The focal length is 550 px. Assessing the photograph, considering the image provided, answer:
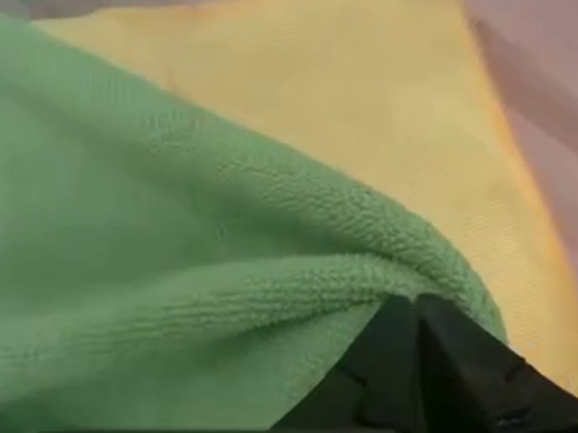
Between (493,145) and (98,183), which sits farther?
(493,145)

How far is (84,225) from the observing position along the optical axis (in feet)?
0.65

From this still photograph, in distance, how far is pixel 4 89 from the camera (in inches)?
7.74

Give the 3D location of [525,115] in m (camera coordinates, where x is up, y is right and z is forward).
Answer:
(0.050, 0.116, 0.260)

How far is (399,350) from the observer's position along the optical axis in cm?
7.7

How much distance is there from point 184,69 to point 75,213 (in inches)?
2.94

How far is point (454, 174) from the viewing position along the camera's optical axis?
232mm

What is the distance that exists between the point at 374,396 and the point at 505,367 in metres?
0.02

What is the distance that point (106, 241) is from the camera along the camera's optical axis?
19.7 cm

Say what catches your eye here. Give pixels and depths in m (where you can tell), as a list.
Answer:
- yellow towel (369,74): 0.235 m
- green towel (360,275)

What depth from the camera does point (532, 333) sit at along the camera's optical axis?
0.725 feet

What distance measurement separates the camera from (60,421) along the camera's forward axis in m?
0.19

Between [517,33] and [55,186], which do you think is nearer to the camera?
[55,186]

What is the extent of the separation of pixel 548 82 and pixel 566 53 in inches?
0.82

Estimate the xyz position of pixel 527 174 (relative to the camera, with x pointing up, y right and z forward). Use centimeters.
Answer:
(1.9, 10.7, 23.7)

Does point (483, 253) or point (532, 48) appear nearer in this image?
point (483, 253)

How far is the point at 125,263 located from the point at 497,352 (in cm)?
14.8

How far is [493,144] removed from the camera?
23.7 centimetres
